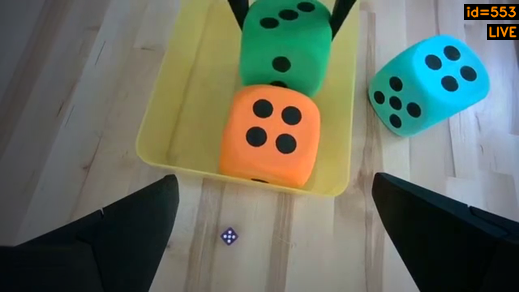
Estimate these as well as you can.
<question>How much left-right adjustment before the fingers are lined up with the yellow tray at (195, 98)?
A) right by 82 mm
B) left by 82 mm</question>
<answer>B</answer>
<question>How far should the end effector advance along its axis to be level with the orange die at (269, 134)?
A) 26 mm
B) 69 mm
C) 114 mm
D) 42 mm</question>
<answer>C</answer>
